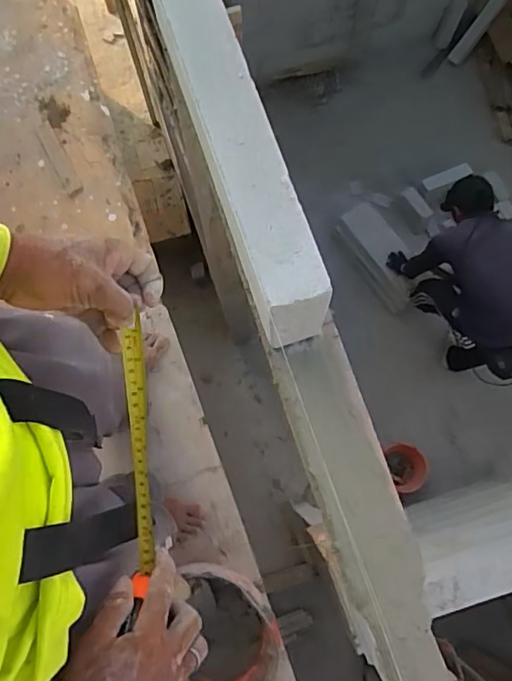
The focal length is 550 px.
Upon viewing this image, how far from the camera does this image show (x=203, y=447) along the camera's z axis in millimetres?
1235

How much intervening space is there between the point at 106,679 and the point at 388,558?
43.2 centimetres

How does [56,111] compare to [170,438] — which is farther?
[56,111]

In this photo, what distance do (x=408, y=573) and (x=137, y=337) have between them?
0.488 m

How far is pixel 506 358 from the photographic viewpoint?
2.308 metres

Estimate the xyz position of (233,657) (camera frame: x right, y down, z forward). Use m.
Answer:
(-0.045, 0.628, 1.100)

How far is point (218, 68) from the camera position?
671mm

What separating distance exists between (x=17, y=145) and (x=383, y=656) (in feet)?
4.720

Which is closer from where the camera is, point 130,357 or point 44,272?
point 44,272

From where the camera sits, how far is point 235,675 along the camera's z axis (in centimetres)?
108.2

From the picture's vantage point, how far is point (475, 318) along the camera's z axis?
7.862 feet

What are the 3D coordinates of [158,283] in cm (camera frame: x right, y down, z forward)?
(-8.5, -4.9, 48.1)

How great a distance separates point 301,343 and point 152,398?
0.603m

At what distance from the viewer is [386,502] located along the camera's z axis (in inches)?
29.08

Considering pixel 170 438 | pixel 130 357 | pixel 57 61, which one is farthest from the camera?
pixel 57 61

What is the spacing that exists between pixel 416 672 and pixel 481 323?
189.7cm

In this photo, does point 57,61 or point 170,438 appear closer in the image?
point 170,438

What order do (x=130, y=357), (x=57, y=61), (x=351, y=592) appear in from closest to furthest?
(x=130, y=357)
(x=351, y=592)
(x=57, y=61)

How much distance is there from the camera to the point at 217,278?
212.3 cm

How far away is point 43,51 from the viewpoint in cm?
156.1

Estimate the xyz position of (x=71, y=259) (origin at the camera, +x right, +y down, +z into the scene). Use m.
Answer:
(-0.137, -0.061, 0.411)

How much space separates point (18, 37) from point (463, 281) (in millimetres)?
1928

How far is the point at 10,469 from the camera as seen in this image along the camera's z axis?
0.291 m
